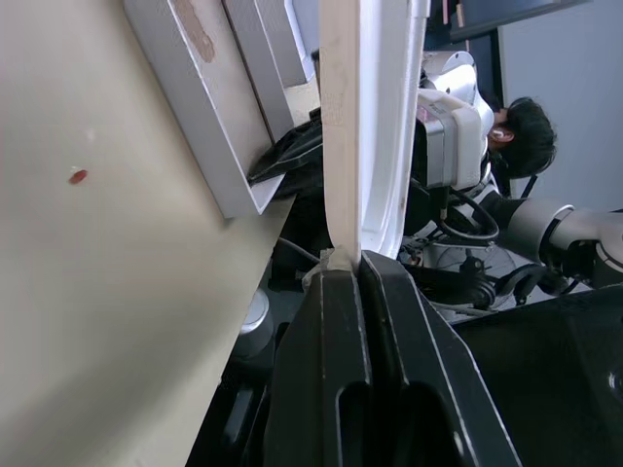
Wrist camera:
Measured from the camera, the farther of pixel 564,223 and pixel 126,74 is pixel 564,223.
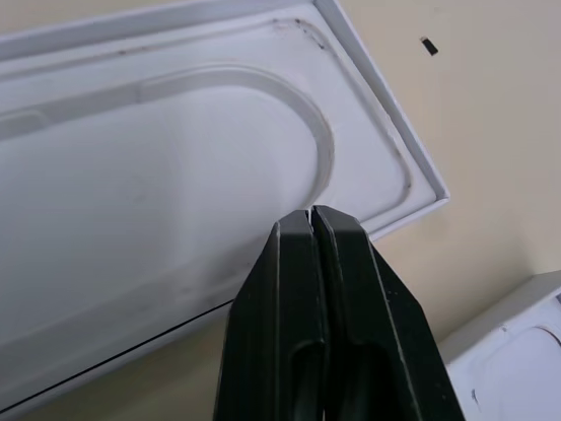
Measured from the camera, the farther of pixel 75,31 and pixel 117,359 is pixel 75,31.
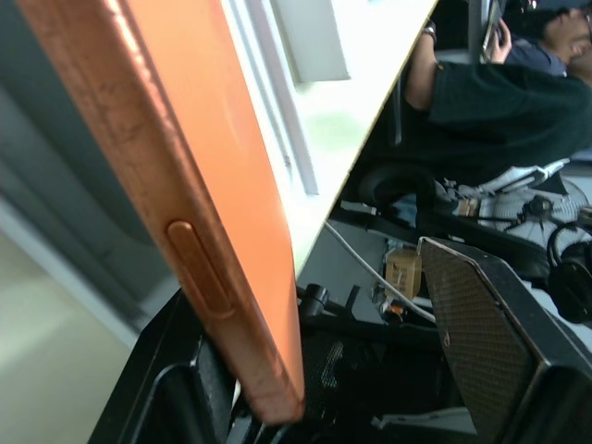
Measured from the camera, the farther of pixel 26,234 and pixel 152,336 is pixel 26,234.
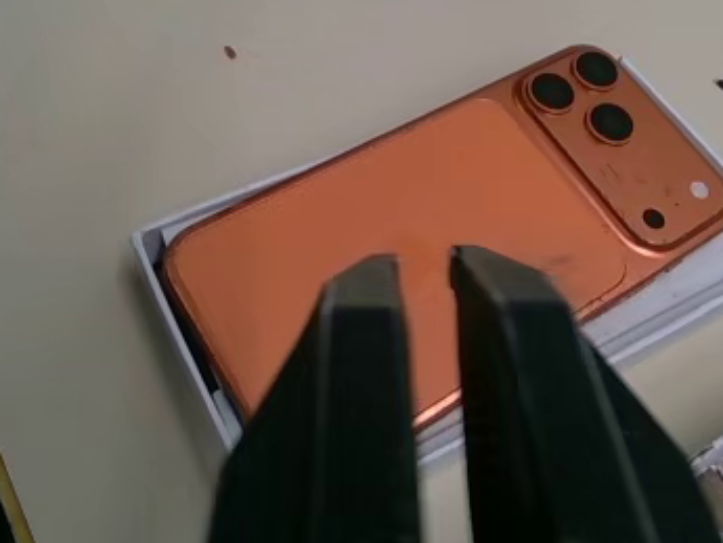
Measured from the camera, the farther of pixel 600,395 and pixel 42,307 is pixel 42,307.
